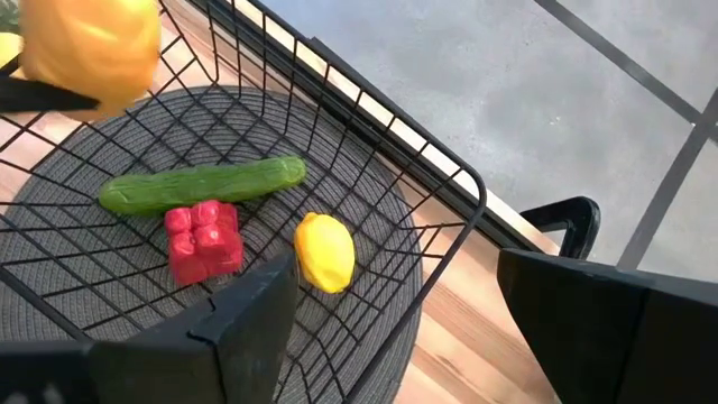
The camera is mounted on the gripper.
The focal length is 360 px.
- If the gripper drifted off the cucumber and ended up over the lemon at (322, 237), which way did it drift, right or left?
= right
- If the arm swaps the places of the cucumber and the lemon, which way does the lemon travel in the image, right or left?
= left
